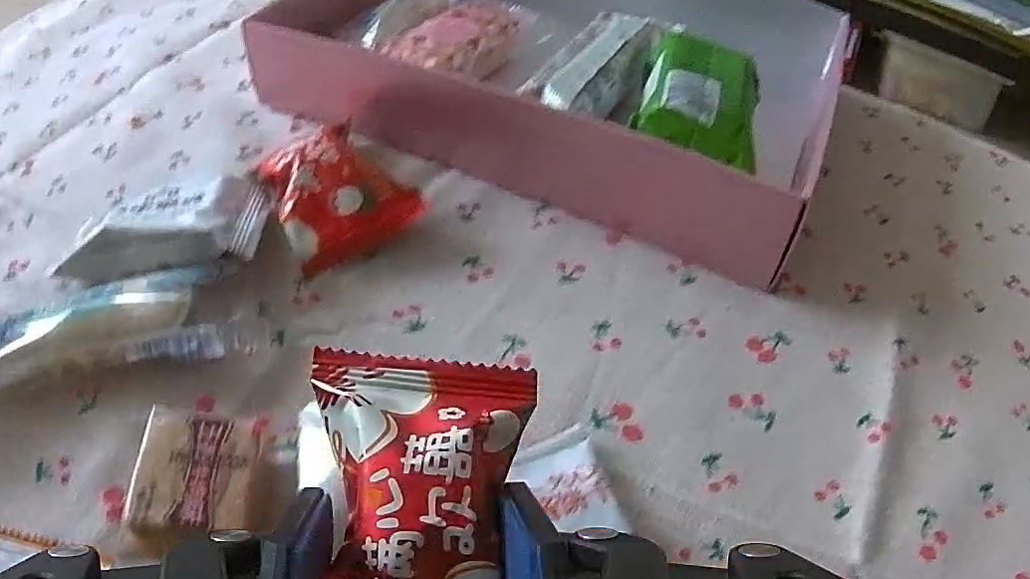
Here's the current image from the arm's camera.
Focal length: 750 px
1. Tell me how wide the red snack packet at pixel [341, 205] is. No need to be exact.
About 4 cm, judging by the image.
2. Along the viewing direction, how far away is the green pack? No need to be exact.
26 cm or so.
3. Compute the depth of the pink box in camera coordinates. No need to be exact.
That's 25 cm.
